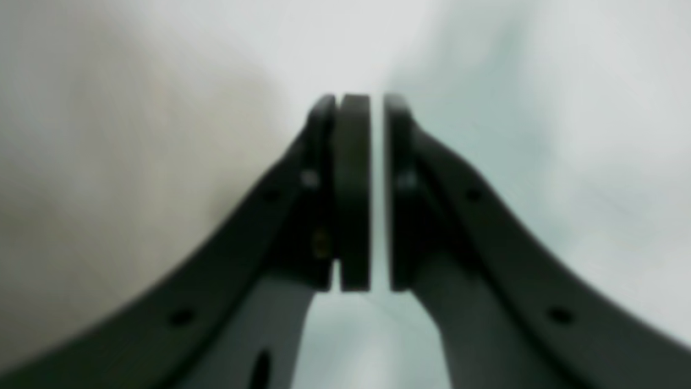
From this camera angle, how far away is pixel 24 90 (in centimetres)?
23.8

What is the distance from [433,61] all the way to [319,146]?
12.9 centimetres

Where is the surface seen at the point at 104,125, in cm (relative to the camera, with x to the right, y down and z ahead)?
(-11.6, -3.4, 22.8)

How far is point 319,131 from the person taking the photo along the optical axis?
0.10 meters

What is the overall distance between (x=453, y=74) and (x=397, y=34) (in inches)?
1.29

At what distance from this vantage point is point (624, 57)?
194 mm

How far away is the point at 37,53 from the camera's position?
9.44 inches

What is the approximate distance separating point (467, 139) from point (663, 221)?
86 mm

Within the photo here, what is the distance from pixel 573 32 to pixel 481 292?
17.9 cm

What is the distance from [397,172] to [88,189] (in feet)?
0.61

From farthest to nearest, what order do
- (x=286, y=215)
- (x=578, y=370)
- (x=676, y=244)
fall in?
(x=676, y=244), (x=286, y=215), (x=578, y=370)

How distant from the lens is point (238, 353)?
6.5 cm

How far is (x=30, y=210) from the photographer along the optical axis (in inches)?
8.98

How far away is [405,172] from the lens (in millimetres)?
91

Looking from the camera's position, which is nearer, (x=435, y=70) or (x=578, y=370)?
(x=578, y=370)

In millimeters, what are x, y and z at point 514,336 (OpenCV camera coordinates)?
(21, 17, 58)

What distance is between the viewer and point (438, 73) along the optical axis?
206 millimetres

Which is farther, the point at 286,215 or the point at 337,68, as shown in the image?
the point at 337,68

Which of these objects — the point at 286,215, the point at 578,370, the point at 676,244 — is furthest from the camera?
the point at 676,244

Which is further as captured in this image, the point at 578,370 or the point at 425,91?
the point at 425,91

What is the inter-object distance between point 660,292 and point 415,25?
153 millimetres

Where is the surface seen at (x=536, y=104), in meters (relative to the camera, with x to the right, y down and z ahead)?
(0.085, -0.040, 0.197)

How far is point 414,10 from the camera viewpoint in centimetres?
21.1
